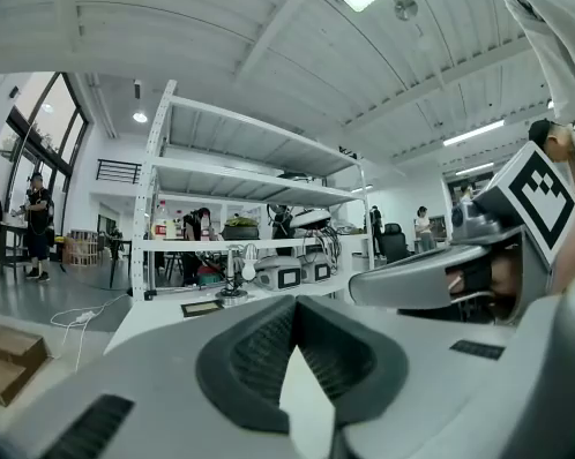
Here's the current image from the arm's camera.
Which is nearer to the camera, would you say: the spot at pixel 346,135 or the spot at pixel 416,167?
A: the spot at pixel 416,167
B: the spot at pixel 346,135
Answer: B
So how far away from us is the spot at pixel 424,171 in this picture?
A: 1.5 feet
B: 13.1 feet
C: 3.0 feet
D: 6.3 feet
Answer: B
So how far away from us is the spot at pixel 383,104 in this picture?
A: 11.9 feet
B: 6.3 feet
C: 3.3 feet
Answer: B
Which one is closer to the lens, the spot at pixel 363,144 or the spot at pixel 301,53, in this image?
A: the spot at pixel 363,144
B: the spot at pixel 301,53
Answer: B
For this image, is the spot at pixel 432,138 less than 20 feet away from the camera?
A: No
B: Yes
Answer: B
